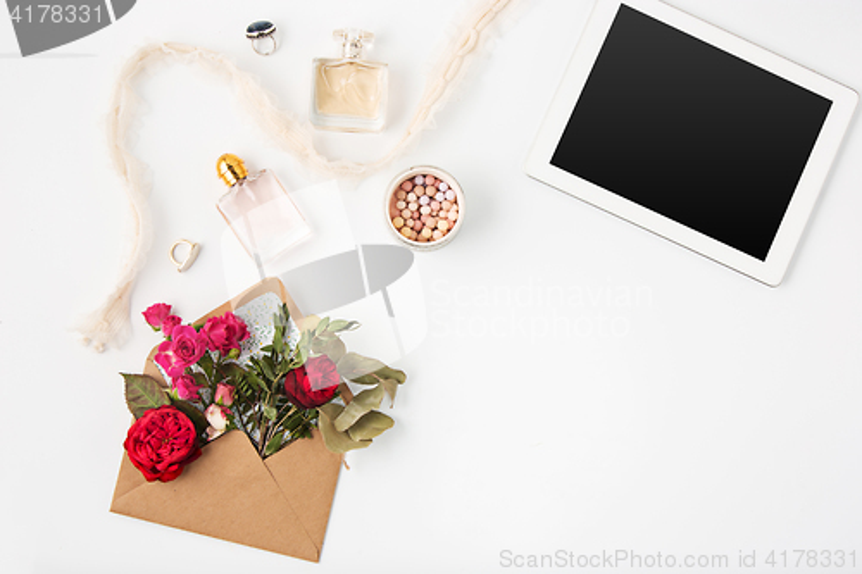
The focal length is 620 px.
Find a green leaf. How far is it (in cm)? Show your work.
Location: (381, 376)
Opposite edges: (352, 380), (406, 373)
Span in the image = √((406 − 352)² + (380 − 373)²) = 54 px
True span ≈ 4.6 cm
Distance from the camera = focal length × true span / span in the image = 620 × 4.6 / 54 = 52.8 cm
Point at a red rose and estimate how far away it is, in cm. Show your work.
Location: (162, 443)
Opposite edges: (143, 476), (181, 412)
Span in the image = √((181 − 143)² + (476 − 412)²) = 74 px
True span ≈ 5.8 cm
Distance from the camera = focal length × true span / span in the image = 620 × 5.8 / 74 = 48.6 cm
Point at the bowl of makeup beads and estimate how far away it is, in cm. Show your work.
Location: (424, 207)
Opposite edges: (418, 166), (430, 250)
Span in the image = √((430 − 418)² + (250 − 166)²) = 85 px
True span ≈ 7.4 cm
Distance from the camera = focal length × true span / span in the image = 620 × 7.4 / 85 = 54.0 cm
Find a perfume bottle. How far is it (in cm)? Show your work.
Location: (259, 211)
Opposite edges: (223, 155), (285, 250)
Span in the image = √((285 − 223)² + (250 − 155)²) = 113 px
True span ≈ 10.1 cm
Distance from the camera = focal length × true span / span in the image = 620 × 10.1 / 113 = 55.4 cm
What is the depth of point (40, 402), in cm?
56.3
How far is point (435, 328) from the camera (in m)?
0.569
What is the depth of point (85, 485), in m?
0.556
